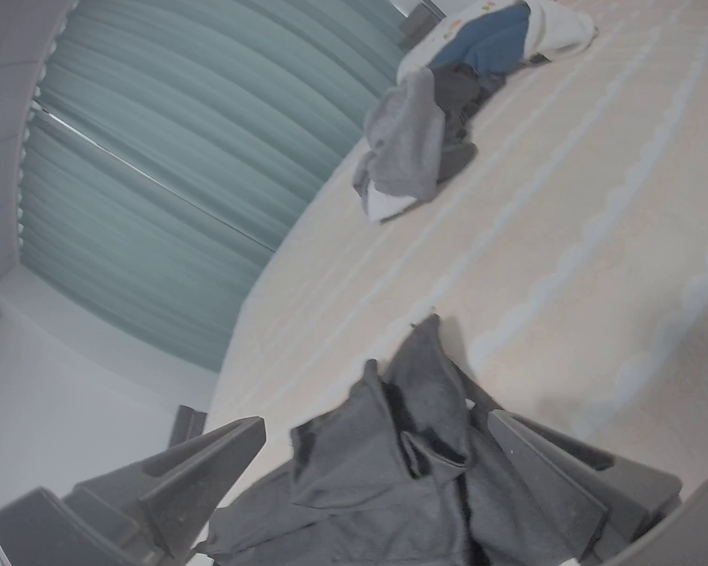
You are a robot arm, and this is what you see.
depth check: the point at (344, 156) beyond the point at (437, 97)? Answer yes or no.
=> yes
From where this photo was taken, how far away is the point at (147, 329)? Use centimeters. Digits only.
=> 189.0
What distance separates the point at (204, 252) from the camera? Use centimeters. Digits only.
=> 163.4
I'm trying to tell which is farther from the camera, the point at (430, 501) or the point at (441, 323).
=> point at (441, 323)
